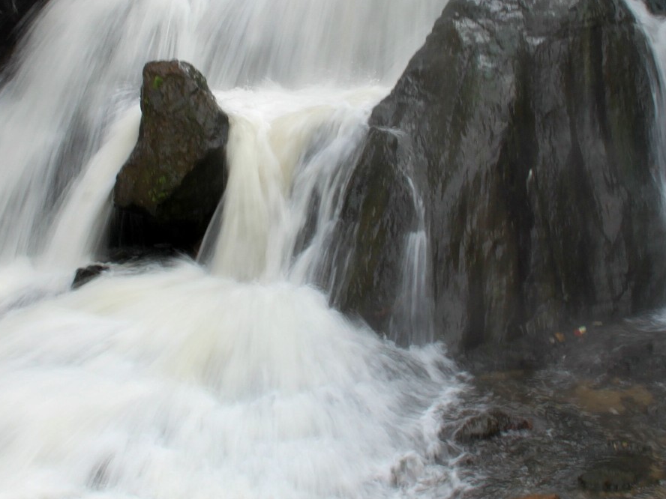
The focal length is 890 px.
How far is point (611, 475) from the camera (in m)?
4.559
